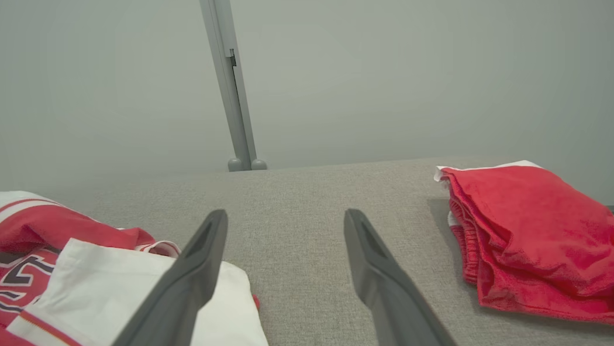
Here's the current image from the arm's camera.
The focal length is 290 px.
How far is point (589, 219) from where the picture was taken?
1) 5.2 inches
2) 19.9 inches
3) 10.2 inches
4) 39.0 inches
3)
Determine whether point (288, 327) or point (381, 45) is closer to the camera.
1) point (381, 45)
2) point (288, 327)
2)
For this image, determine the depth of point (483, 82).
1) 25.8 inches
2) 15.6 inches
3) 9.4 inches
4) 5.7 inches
1)
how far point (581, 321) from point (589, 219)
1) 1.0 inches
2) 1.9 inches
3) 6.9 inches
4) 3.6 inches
4)
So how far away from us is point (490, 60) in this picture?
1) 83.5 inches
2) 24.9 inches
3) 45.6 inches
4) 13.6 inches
2)
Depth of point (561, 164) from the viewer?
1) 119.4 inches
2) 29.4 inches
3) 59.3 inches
2)
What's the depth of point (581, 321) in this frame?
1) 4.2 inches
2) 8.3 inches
2)
